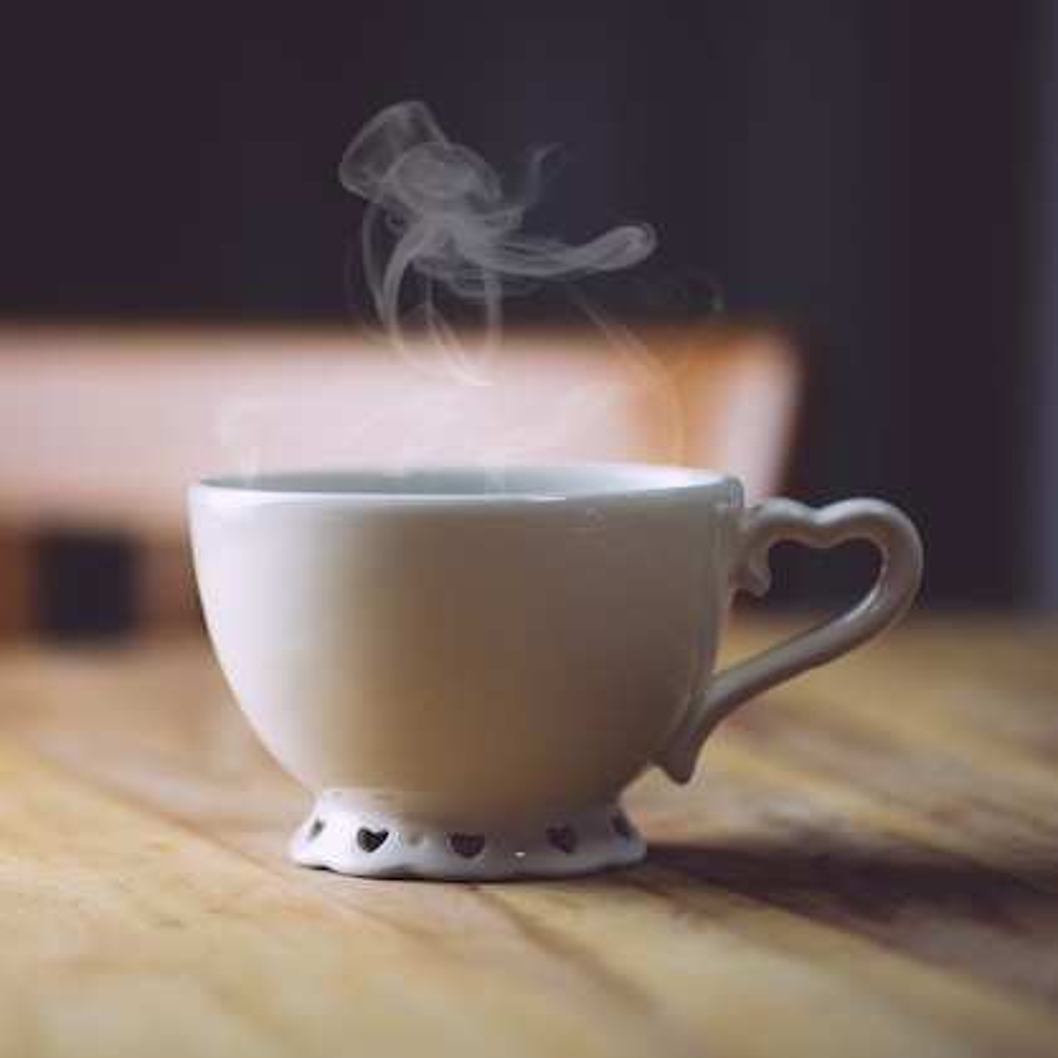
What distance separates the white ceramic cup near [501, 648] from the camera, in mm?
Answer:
I'd say 571 millimetres.
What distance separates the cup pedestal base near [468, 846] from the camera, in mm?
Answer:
I'd say 590 millimetres.
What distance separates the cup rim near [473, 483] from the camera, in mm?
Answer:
I'd say 645 millimetres.
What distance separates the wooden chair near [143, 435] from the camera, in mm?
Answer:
I'd say 1086 millimetres.
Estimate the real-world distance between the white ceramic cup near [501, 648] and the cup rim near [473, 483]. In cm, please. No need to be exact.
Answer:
Around 8 centimetres.
